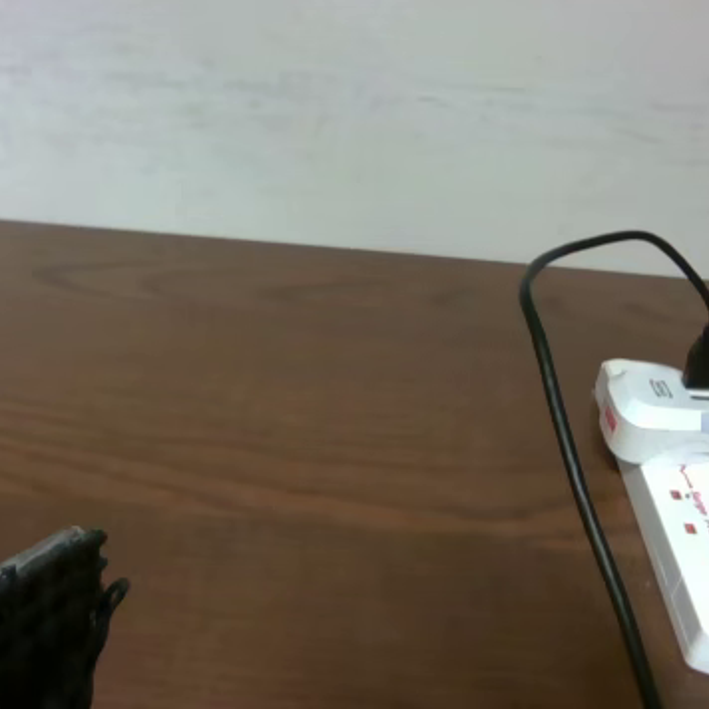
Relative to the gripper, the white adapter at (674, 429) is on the right.
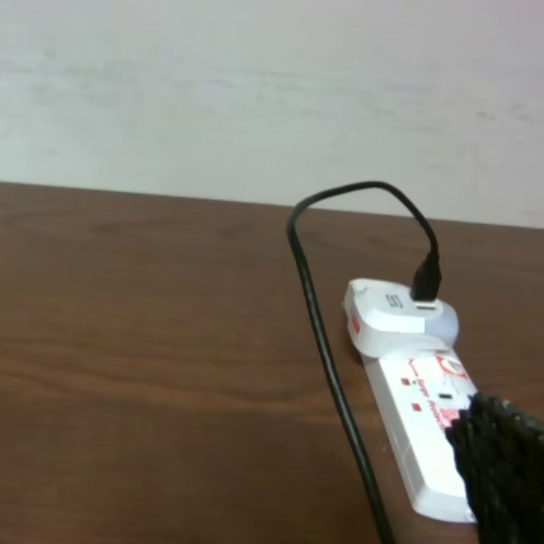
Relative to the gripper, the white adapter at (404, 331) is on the right.
